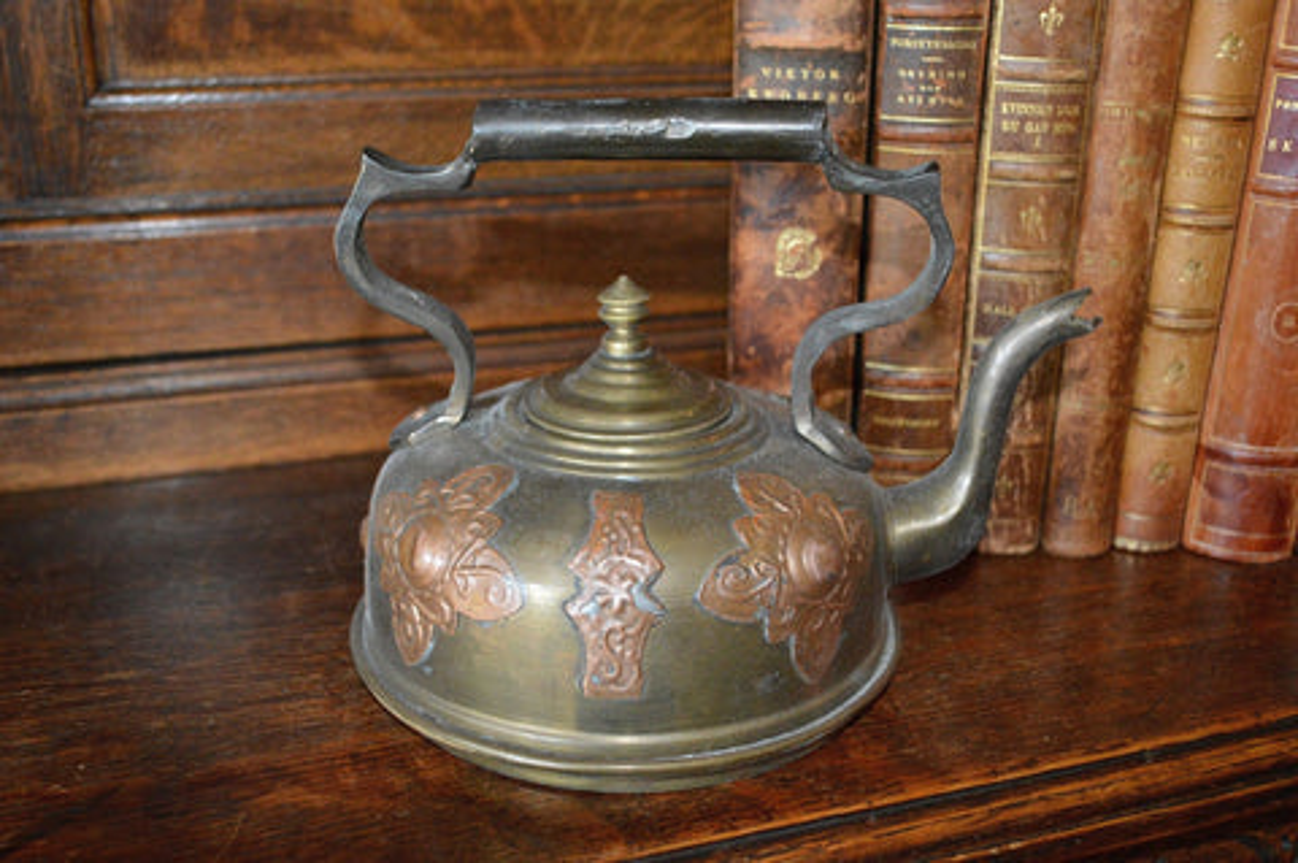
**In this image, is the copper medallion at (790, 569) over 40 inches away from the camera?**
nope

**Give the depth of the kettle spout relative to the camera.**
28.3 inches or so.

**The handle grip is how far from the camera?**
About 26.4 inches.

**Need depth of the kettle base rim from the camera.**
It's about 25.6 inches away.

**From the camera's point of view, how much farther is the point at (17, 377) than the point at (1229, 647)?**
by 4.9 inches

